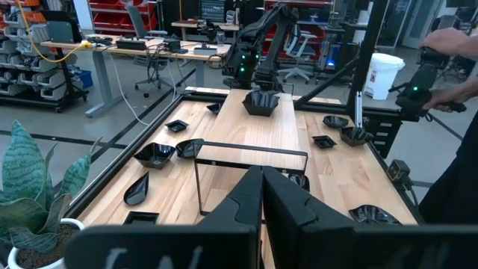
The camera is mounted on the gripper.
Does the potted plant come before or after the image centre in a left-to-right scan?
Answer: Before.
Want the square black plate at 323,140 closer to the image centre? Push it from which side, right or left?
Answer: Right.
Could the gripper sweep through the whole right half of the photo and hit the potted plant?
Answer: No.
